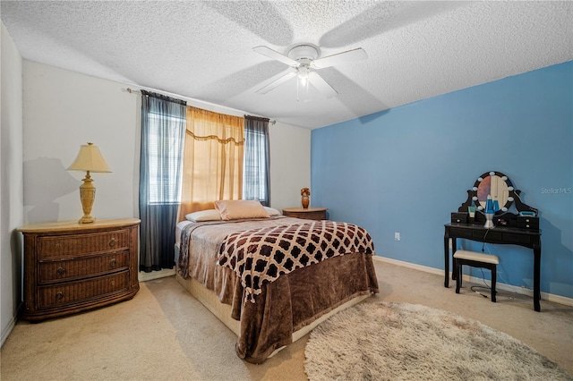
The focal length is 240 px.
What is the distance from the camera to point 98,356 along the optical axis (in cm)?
167

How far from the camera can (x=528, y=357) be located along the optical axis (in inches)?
64.4

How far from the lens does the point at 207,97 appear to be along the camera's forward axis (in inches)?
133

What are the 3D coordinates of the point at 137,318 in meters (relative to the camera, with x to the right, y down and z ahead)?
(-1.34, 1.15, 2.15)

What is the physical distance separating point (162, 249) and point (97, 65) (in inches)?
87.6

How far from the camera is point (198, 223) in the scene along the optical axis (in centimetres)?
296

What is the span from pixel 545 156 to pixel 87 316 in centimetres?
488

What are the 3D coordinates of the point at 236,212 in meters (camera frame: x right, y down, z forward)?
(-0.68, 0.30, 3.29)

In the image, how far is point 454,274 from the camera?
3.02 metres

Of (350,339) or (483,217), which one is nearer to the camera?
(350,339)

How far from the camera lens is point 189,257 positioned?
8.80ft

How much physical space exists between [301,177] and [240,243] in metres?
3.28

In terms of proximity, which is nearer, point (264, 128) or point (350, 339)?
point (350, 339)

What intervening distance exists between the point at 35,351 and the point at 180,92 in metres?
2.91

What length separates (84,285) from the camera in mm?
2242

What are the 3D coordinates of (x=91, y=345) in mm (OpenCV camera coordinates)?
(-1445, 1152, 1780)

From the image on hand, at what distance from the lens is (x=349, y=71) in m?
2.62

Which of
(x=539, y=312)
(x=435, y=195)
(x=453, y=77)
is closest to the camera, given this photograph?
(x=539, y=312)

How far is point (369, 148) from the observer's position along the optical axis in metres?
4.16

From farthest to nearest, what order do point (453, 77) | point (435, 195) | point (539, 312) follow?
point (435, 195), point (453, 77), point (539, 312)

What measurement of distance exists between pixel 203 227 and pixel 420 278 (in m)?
2.84

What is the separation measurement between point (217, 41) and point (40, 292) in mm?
2654

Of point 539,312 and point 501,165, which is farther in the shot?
point 501,165
